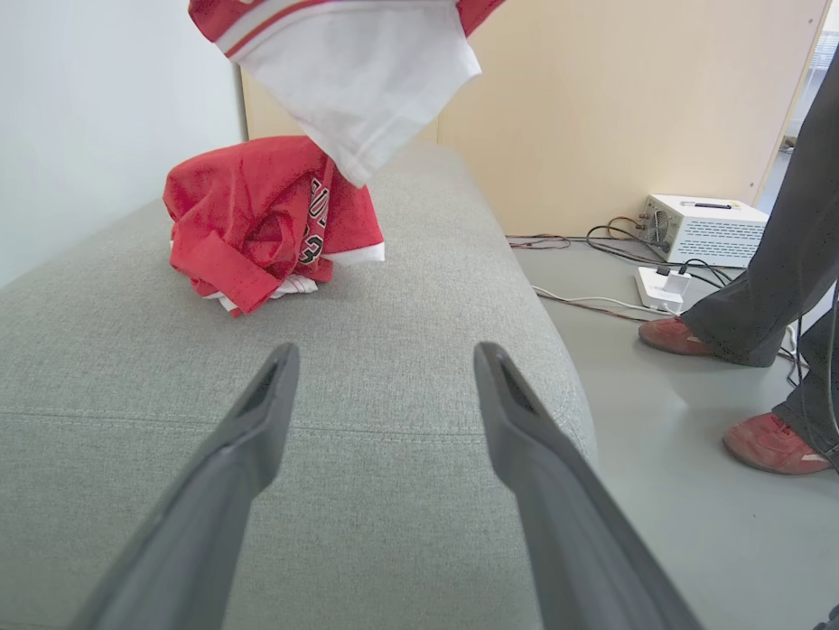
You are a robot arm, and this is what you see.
Width across the garment near (x=274, y=220), please.
Answer: Width-wise, the garment near (x=274, y=220) comes in at 14.9 centimeters.
Estimate the camera's range to the clothing near (x=362, y=64).
Answer: The distance from the camera to the clothing near (x=362, y=64) is 23.6 centimeters.
